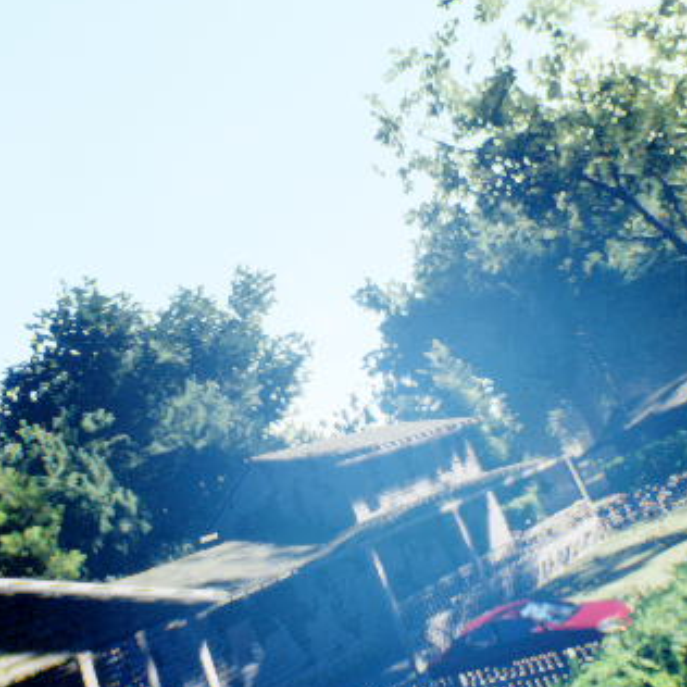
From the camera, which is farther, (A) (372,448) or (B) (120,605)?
(A) (372,448)

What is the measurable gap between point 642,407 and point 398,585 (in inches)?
1602

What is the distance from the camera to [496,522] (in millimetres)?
36705

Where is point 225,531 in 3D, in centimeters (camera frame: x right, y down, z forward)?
(-623, 998, 3713)

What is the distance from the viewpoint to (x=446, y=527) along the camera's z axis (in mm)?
34037

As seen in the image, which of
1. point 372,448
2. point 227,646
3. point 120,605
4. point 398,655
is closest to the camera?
point 120,605

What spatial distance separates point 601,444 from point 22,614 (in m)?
58.3

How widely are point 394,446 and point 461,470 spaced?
507 cm

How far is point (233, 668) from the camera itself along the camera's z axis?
78.0ft

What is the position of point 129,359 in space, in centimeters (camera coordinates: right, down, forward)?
(-1552, 122, 5112)

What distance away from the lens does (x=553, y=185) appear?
2850cm

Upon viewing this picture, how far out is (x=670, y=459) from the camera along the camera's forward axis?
47799mm

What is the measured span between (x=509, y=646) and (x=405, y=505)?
1621cm

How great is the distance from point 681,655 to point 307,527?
965 inches

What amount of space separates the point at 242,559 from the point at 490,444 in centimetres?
3918

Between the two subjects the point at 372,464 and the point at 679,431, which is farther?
the point at 679,431

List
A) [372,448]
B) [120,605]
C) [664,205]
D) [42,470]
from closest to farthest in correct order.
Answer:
[120,605], [372,448], [42,470], [664,205]

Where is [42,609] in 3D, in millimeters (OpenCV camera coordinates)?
(-5886, 5230, 13881)

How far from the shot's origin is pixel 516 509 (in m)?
56.6

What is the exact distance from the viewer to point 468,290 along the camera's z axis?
7706cm

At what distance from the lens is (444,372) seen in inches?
2590

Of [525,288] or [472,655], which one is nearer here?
[472,655]

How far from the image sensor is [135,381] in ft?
178
